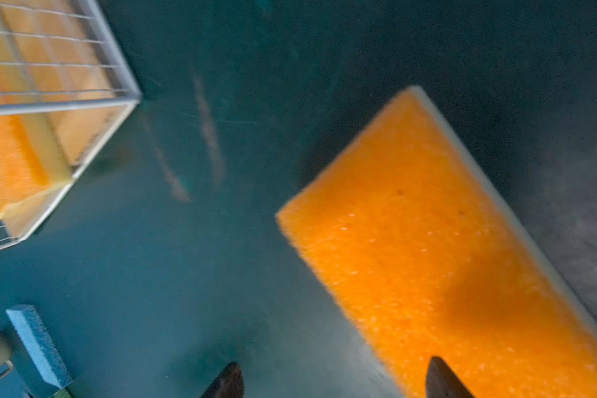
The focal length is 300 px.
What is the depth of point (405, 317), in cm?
11.6
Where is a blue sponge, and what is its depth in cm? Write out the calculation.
Location: (23, 314)
Endpoints: (17, 305), (63, 387)
Span in the image = sqrt((63 - 17)^2 + (387 - 305)^2) = 94 px
Real span: about 12.7 cm
Depth = focal length * real span / span in the image = 300 * 12.7 / 94 = 40.5 cm
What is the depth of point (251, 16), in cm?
12.3
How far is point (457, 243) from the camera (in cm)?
9.9
